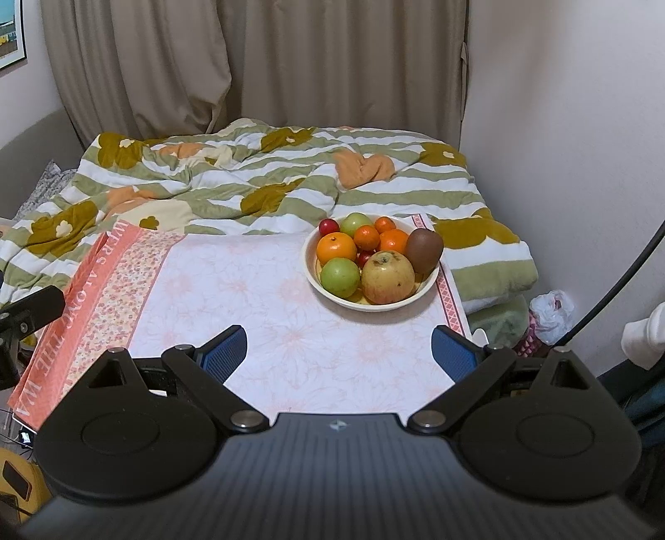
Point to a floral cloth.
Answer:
[249, 298]

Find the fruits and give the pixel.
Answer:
(366, 253)

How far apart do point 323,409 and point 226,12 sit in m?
1.552

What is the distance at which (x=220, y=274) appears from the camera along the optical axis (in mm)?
469

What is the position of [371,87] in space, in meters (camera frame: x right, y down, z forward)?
(0.174, -0.823, 1.359)

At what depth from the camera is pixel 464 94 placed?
1.227 meters

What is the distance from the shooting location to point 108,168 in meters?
0.986

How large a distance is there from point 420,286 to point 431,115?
1340 mm

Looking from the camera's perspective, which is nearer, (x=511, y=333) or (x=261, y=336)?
(x=261, y=336)

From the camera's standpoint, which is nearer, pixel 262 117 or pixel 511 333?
pixel 511 333

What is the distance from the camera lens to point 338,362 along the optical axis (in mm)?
362

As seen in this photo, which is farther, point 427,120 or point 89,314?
point 427,120

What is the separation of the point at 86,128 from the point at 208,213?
1240 mm

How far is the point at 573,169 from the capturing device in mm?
638

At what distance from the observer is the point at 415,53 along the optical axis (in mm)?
1231

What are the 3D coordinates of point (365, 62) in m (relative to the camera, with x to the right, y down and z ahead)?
(0.139, -0.913, 1.263)

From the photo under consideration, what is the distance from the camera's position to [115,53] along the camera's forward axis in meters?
1.001

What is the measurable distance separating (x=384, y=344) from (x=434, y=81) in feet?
4.661

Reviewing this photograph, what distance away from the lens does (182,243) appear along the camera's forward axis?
1.747 feet
